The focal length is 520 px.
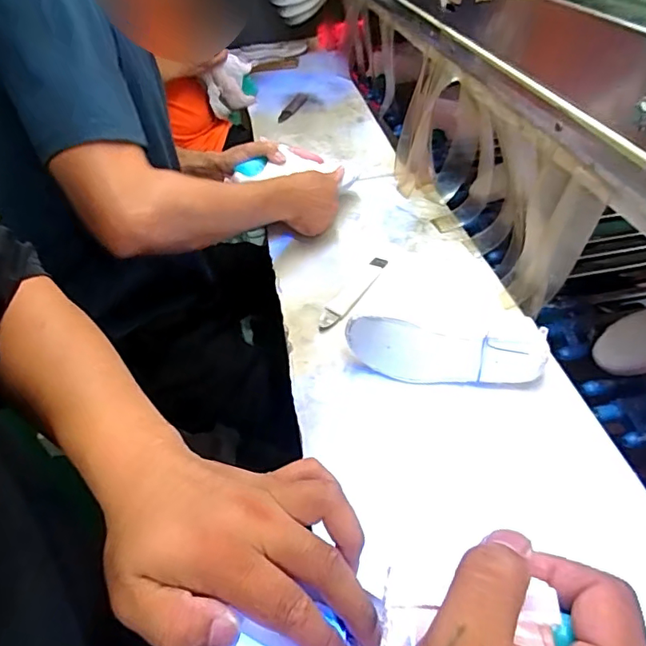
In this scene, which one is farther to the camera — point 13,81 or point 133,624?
point 13,81

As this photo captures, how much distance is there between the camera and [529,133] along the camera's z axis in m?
0.60

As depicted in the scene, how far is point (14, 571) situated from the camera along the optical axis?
262 mm

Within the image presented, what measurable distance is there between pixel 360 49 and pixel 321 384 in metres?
1.16

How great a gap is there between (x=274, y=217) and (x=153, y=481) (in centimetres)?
46.8

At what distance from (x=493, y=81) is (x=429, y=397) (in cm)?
39.7

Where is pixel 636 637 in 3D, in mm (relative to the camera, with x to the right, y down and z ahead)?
(111, 112, 187)

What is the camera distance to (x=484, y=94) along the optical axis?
67.8 centimetres

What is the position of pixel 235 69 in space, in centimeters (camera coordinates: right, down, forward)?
(-21.4, -62.0, 126.3)

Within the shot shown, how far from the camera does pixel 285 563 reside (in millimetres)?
273

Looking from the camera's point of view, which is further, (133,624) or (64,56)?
(64,56)

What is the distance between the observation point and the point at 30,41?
1.642ft

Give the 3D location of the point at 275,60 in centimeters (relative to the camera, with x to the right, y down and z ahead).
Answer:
(-15.5, -85.4, 168.4)

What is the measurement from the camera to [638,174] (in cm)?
42.9

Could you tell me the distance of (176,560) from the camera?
0.26 meters

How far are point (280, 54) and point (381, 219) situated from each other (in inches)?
44.61

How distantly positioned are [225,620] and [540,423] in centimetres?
39.1

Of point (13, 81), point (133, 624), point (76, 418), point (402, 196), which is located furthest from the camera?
point (402, 196)

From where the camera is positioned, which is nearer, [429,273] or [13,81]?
[13,81]

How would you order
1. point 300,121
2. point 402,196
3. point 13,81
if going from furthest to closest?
point 300,121
point 402,196
point 13,81

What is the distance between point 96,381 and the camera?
34.7 centimetres

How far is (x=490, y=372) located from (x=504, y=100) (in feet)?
1.09

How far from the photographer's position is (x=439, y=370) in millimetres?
562
